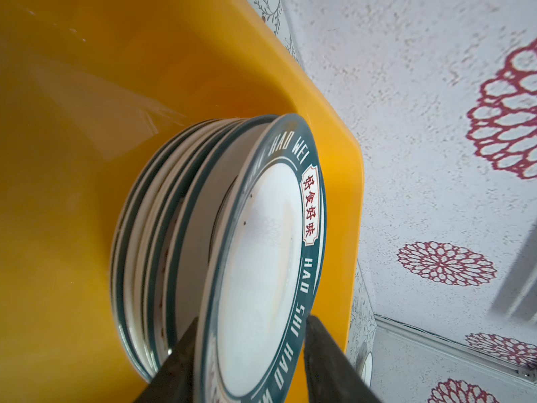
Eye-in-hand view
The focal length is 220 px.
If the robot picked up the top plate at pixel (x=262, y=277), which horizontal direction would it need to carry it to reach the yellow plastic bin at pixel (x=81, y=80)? left
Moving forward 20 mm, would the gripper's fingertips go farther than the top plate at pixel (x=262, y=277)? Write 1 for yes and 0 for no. 0
